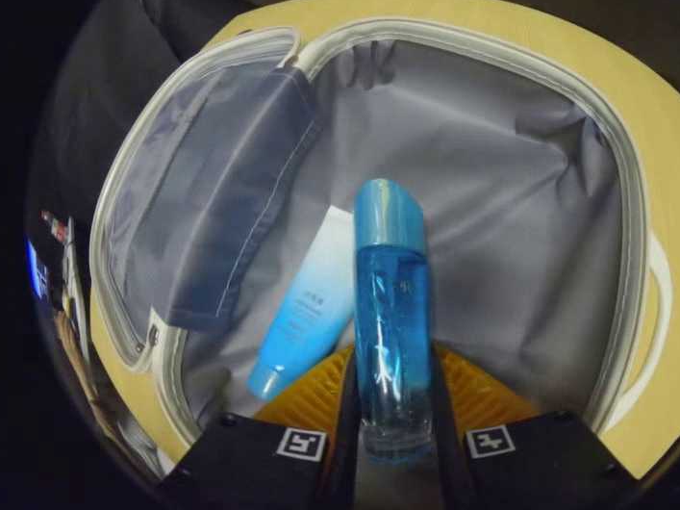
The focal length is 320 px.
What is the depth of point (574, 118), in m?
0.161
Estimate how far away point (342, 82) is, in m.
0.209
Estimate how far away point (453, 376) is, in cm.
11.4
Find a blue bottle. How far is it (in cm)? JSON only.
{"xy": [386, 414], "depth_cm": 11.0}
